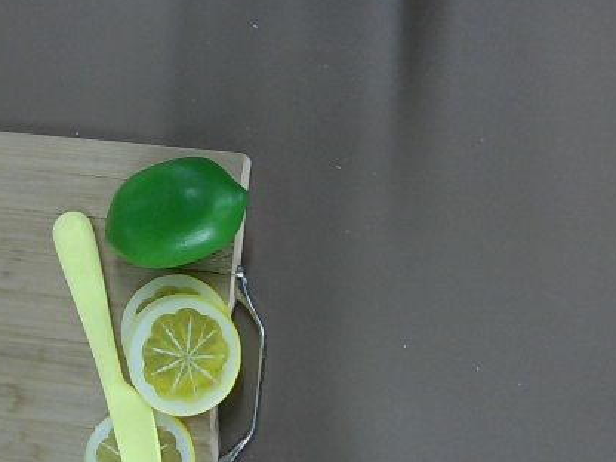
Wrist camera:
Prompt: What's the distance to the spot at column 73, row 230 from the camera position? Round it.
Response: 14in

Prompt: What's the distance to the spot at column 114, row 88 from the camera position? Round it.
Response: 15in

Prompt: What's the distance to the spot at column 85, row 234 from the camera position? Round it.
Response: 14in

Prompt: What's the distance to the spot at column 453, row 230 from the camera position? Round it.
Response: 14in

